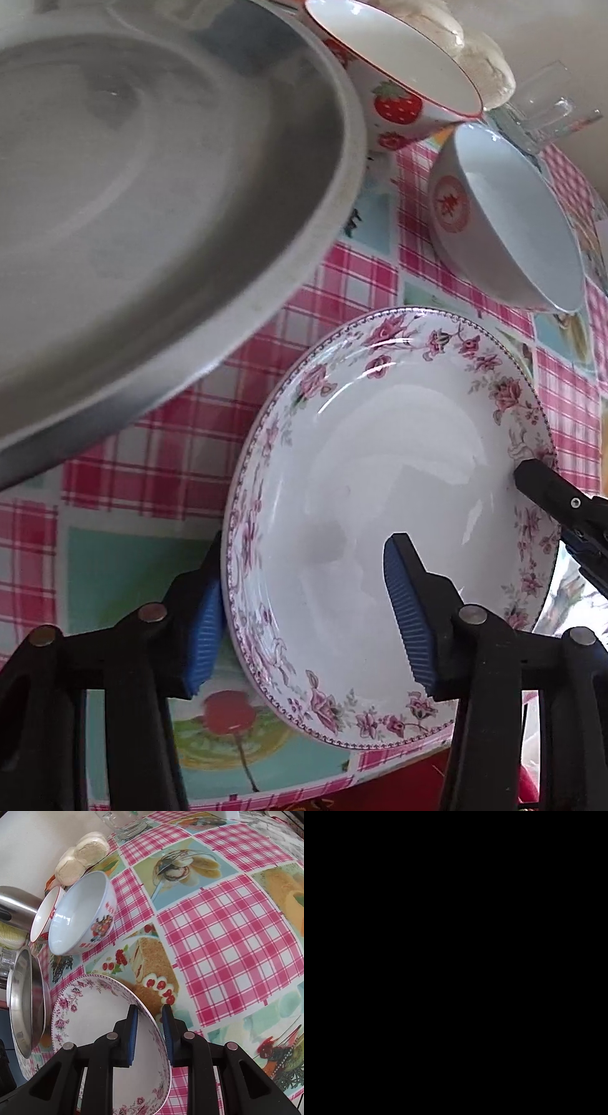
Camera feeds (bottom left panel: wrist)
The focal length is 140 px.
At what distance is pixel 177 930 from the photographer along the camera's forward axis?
0.138m

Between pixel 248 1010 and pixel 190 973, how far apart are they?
0.061m

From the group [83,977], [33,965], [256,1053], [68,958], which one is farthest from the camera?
[68,958]

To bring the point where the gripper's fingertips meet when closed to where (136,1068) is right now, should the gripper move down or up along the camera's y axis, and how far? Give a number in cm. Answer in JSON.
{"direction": "down", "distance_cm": 6.1}

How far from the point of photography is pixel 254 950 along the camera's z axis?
0.334 ft

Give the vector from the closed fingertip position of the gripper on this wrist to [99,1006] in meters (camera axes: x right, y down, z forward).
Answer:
(-0.059, 0.006, 0.025)

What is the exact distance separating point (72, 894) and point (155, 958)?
0.154 meters

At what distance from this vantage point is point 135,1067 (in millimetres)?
117

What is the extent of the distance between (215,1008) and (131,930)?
0.122 metres

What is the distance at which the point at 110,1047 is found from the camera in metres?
0.064

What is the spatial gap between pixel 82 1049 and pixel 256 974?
0.138m

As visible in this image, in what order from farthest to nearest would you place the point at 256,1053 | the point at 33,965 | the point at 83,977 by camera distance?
1. the point at 33,965
2. the point at 83,977
3. the point at 256,1053

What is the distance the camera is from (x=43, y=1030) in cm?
16.6

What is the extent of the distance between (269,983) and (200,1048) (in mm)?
85

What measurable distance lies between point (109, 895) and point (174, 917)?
7.0 cm

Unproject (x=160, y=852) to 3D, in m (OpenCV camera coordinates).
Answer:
(0.014, -0.177, 0.178)

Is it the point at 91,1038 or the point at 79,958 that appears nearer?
the point at 91,1038

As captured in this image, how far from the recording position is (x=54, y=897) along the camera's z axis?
216 millimetres

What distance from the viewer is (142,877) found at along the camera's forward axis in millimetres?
179

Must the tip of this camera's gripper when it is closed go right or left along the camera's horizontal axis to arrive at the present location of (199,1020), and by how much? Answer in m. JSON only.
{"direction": "right", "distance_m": 0.043}

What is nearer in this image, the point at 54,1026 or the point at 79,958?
the point at 54,1026

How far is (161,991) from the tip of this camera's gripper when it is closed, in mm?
21

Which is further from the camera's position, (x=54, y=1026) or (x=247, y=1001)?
(x=54, y=1026)

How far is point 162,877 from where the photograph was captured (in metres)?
0.163

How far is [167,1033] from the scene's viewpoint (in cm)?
8.3

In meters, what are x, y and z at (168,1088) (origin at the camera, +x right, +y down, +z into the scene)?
(0.014, 0.094, 0.076)

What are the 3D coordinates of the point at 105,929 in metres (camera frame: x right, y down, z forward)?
(-0.047, -0.035, 0.141)
